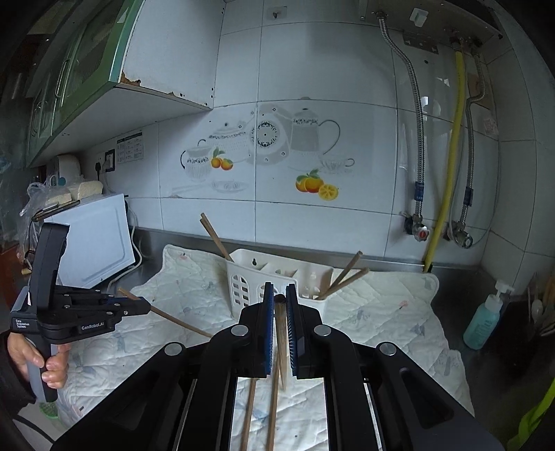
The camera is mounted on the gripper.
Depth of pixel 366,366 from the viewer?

2.4 in

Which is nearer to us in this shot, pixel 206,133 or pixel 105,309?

pixel 105,309

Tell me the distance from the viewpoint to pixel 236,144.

19.2 in

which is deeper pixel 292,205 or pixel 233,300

pixel 292,205

